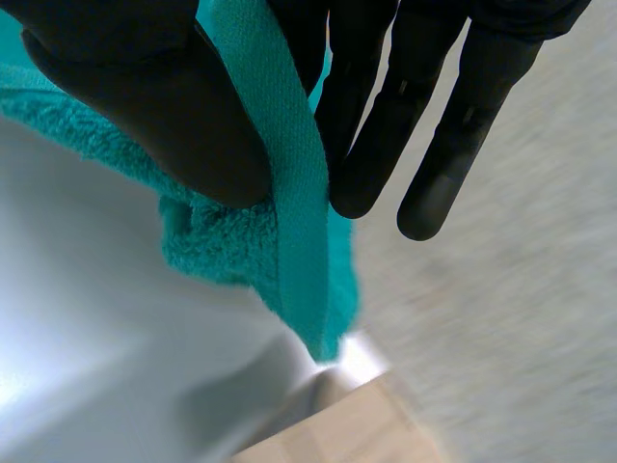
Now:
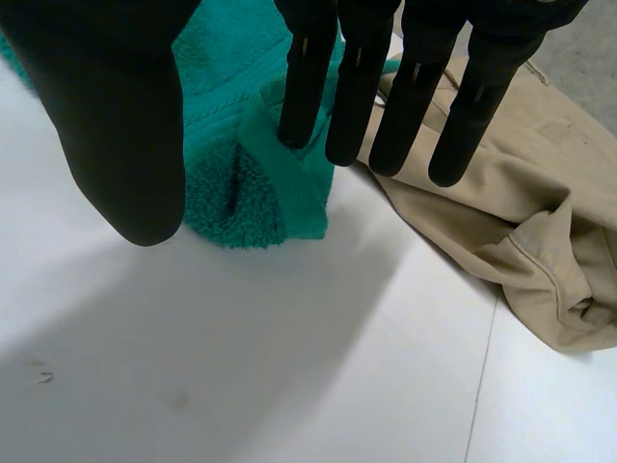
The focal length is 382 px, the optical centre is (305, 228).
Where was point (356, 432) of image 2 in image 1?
out of view
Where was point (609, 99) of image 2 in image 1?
[480, 379]
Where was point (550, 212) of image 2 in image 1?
out of view
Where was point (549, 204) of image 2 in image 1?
out of view
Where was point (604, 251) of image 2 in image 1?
out of view
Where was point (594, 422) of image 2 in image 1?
out of view
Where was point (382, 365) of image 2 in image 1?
out of view
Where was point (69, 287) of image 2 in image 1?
out of view
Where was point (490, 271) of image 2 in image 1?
out of view
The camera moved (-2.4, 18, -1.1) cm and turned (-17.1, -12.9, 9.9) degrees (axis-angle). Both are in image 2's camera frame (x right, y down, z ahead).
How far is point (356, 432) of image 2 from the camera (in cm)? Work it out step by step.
In image 1: out of view, so can't triangulate
Depth ≈ 12.6 cm
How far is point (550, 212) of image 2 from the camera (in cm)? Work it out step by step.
In image 1: out of view, so can't triangulate
Depth ≈ 19.8 cm
